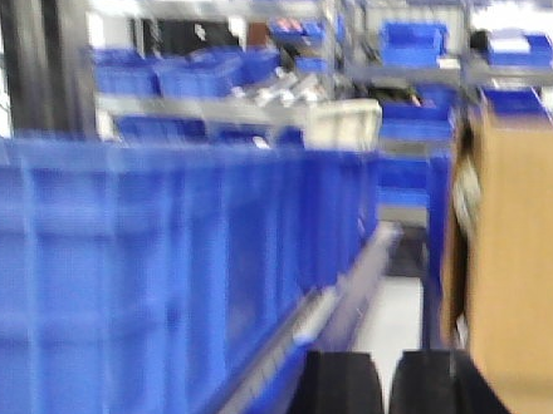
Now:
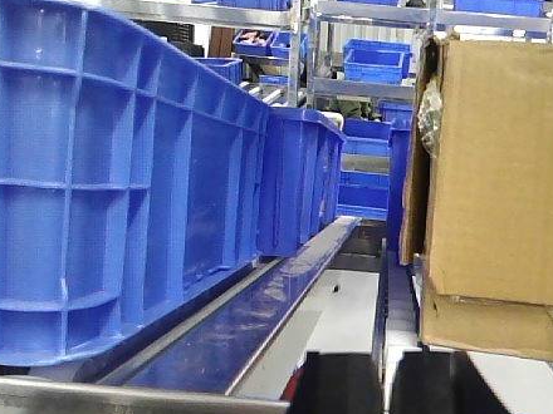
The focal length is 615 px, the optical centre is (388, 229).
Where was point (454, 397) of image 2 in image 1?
on the gripper
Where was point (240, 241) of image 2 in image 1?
[282, 289]
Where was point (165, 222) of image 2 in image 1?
[206, 318]
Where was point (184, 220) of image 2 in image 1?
[224, 307]
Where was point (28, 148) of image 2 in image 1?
[66, 296]
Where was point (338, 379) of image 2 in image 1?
on the gripper
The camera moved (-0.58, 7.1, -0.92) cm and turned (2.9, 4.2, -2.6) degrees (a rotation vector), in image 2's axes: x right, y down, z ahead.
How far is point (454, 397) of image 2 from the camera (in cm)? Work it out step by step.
Same point in image 1: it moves with the camera, so can't triangulate
Estimated depth ≈ 9.7 cm
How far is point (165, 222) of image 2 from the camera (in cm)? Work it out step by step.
Same point in image 1: (206, 318)
Lens distortion: small
Corrected for the turn = (206, 318) rotated by (-2.9, -4.2, 2.6) degrees = (149, 343)
Disparity in y = 343 - 222 = 121 px
Pixels from centre = 343 - 229 = 114 px
Depth = (focal length * move down - pixels from centre * move ahead) / disparity = (615 * 7.1 - 114 * (-0.92)) / 121 = (4366.5 - (-104.88)) / 121 = 4471.38 / 121 = 37.0 cm
